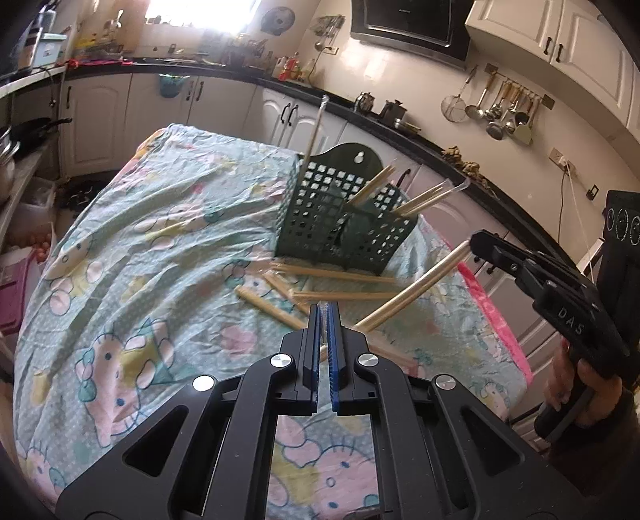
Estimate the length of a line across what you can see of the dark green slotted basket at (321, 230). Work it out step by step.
True size ≈ 17.5 cm
Edge pixels: (338, 265), (361, 144)
Size in pixels = √((361 - 338)² + (265 - 144)²) = 123 px
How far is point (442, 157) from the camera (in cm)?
105.9
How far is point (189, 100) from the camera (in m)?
1.077
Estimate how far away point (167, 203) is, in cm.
31.2
